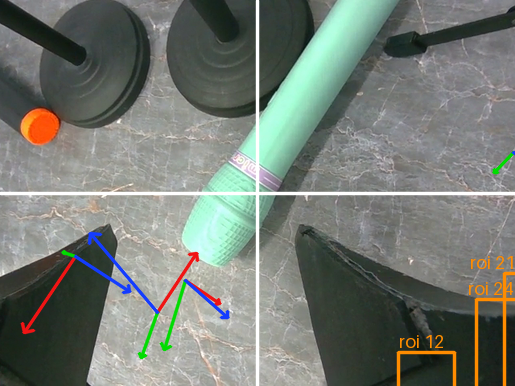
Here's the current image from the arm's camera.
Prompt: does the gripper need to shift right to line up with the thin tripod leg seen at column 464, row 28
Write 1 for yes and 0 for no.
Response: 1

